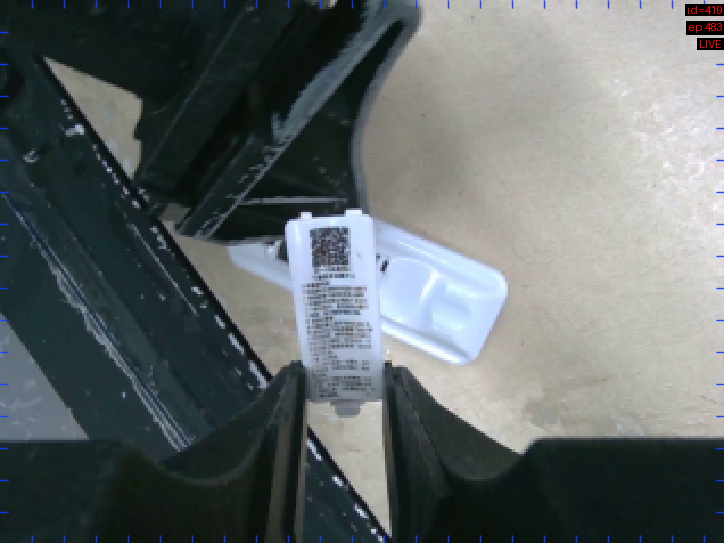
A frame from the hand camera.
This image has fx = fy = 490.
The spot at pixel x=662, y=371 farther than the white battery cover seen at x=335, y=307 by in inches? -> About 3.6 inches further away.
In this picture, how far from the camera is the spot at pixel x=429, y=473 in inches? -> 2.5 inches.
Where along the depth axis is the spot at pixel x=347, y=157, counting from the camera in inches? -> Looks like 6.4 inches.
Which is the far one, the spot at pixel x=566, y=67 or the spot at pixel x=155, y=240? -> Looks like the spot at pixel x=155, y=240.
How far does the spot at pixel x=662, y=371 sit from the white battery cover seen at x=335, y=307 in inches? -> Around 7.0 inches, point to point.
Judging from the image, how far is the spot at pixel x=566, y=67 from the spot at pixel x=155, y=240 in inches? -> Roughly 8.7 inches in a straight line.
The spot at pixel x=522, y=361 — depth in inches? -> Looks like 9.4 inches.
